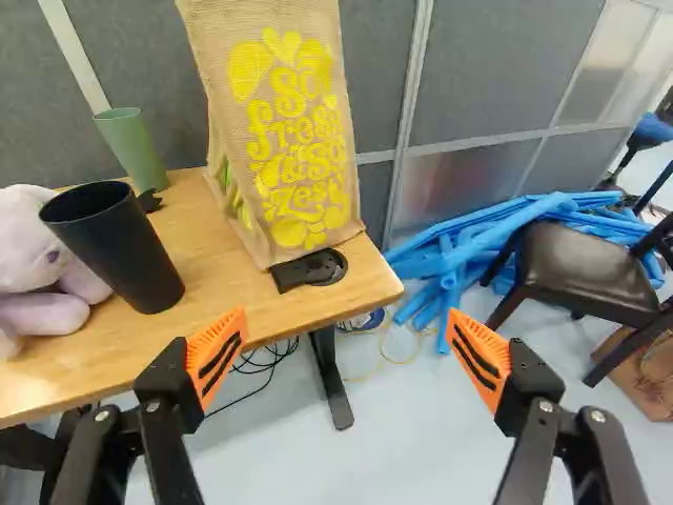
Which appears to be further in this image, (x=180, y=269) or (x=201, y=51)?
(x=180, y=269)

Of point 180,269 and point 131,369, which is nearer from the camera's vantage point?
point 131,369

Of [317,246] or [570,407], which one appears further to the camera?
[570,407]

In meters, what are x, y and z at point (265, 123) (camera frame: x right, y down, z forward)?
(-0.098, -0.172, 0.311)

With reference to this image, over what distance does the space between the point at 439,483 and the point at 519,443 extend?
0.95 metres

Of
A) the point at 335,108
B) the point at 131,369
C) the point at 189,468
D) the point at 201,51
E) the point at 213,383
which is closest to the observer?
the point at 189,468

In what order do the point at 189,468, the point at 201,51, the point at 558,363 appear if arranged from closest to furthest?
the point at 189,468
the point at 201,51
the point at 558,363

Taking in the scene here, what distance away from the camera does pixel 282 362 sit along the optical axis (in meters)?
1.04

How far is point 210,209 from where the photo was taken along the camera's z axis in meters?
0.56

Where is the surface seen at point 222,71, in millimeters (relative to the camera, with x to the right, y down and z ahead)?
(-133, -208, 269)

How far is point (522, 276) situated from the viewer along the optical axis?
839 mm

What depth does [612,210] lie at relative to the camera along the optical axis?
151.3 centimetres

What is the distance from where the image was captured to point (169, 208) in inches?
22.03

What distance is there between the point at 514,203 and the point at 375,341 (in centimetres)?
114.8

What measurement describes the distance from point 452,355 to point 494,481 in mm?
428

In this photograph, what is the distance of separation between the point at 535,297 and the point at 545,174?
1.12m

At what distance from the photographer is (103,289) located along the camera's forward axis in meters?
0.37

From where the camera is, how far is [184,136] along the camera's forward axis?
69.3cm

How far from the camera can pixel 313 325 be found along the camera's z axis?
363 mm

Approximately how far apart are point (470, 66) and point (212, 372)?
4.234 feet

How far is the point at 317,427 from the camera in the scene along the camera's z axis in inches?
34.28

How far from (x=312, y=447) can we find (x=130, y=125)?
1.02 meters

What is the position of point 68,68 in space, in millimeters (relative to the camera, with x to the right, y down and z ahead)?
(-612, -429, 522)
